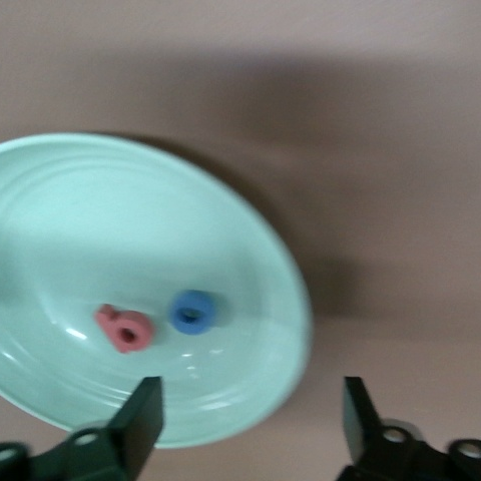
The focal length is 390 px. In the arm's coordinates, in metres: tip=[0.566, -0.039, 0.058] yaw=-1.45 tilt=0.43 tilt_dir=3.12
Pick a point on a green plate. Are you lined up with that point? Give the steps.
Green plate: pixel (75, 222)
Going straight down, the gripper lands at: (264, 309)
Gap right in the image ≈ -0.095 m
Gap up in the image ≈ 0.050 m
Image right, in the arm's axes = (cos(yaw), sin(yaw)) = (cos(-1.45), sin(-1.45)) = (0.121, -0.993)
Image up, in the arm's axes = (-sin(yaw), cos(yaw)) = (0.993, 0.121)
Move = gap right × image right + gap up × image up = -0.095 × (0.121, -0.993) + 0.050 × (0.993, 0.121) = (0.038, 0.100) m
Target = tip + move = (0.566, -0.039) + (0.038, 0.100) = (0.604, 0.061) m
Length of the move = √(0.038² + 0.100²) = 0.107 m
Lined up (within 0.02 m)? 0.107 ≥ 0.02, so no
